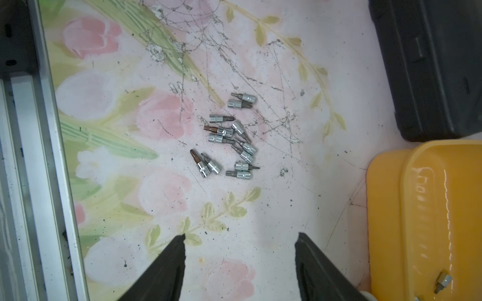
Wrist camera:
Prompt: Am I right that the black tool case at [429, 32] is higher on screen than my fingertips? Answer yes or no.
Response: Yes.

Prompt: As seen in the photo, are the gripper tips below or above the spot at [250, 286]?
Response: Above.

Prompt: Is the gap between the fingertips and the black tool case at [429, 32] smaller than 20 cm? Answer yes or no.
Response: No.

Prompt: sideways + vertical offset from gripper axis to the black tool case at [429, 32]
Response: Right by 22.8 cm and up by 11.2 cm.

